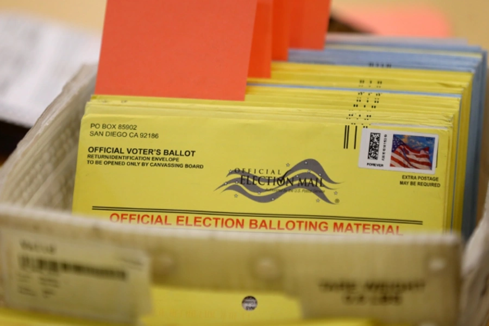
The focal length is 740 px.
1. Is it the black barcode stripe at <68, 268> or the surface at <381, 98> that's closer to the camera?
The black barcode stripe at <68, 268>
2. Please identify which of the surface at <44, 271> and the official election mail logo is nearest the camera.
The surface at <44, 271>
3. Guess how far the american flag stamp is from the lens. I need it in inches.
18.6 inches
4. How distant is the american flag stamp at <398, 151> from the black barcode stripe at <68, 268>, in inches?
8.6 inches
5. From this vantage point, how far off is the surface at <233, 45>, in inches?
19.5 inches
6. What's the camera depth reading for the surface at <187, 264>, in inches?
14.9 inches
